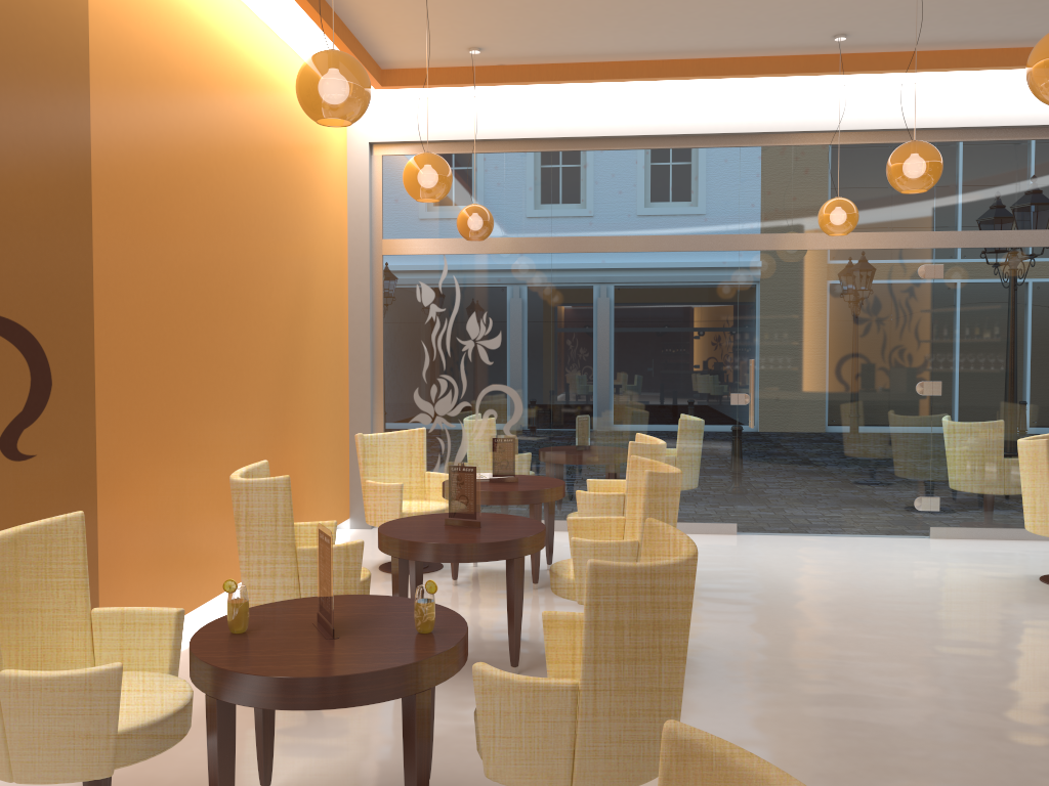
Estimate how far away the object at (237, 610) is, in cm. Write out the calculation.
Edges: (231, 579), (238, 634)
True size ~ 17.5 cm
Size in the image = sqrt((238 - 231)**2 + (634 - 579)**2) = 55 px
Focal length ~ 910 px
Distance from the camera = focal length * true size / size in the image = 910 * 17.5 / 55 = 289.5 cm
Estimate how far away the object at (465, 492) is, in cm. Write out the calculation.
Edges: (466, 465), (463, 525)
True size ~ 31.5 cm
Size in the image = sqrt((466 - 463)**2 + (525 - 465)**2) = 60 px
Distance from the camera = focal length * true size / size in the image = 910 * 31.5 / 60 = 477.8 cm
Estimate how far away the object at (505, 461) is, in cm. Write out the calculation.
Edges: (506, 435), (506, 482)
True size ~ 32.9 cm
Size in the image = 482 - 435 = 47 px
Distance from the camera = focal length * true size / size in the image = 910 * 32.9 / 47 = 637.0 cm
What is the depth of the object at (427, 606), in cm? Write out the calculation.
Edges: (427, 580), (423, 633)
True size ~ 17.2 cm
Size in the image = sqrt((427 - 423)**2 + (633 - 580)**2) = 53 px
Distance from the camera = focal length * true size / size in the image = 910 * 17.2 / 53 = 295.3 cm
